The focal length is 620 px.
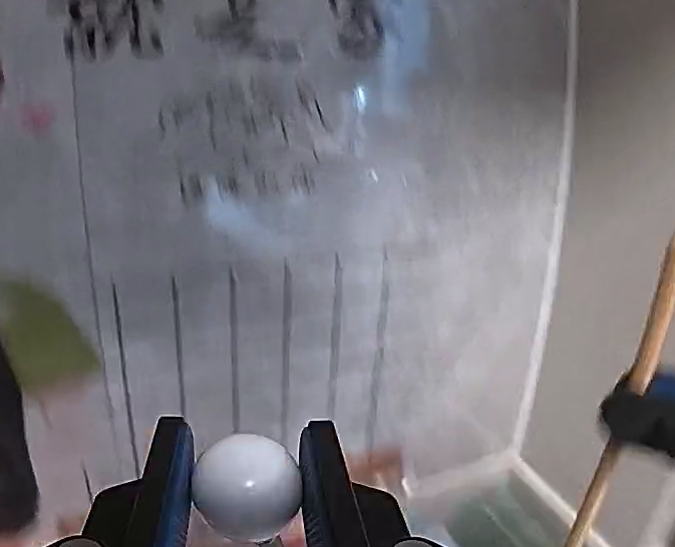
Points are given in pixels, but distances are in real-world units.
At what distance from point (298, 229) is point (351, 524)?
1.155ft

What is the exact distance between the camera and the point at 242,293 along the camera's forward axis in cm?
43.0

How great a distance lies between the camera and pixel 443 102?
44.8 centimetres

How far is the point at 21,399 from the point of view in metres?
0.384

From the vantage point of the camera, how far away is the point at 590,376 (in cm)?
52.9

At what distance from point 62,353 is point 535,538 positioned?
1.559ft

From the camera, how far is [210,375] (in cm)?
44.2

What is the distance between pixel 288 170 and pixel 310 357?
149 millimetres

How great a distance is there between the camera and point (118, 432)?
0.427 metres

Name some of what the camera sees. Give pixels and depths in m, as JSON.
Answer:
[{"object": "utensil", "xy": [245, 485], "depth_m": 0.108}, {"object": "chopstick", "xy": [652, 336], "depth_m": 0.161}]

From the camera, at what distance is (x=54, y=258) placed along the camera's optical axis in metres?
0.363

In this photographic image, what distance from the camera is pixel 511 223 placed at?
0.519m

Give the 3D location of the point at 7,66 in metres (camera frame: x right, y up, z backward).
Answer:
(-0.190, 0.123, -0.309)

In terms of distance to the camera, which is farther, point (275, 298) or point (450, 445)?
point (450, 445)

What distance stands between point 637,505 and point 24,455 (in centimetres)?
51.1

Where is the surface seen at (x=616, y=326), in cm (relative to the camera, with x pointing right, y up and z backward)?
(24.3, -4.5, -49.6)

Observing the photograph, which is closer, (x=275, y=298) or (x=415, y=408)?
(x=275, y=298)

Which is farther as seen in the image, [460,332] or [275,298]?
[460,332]
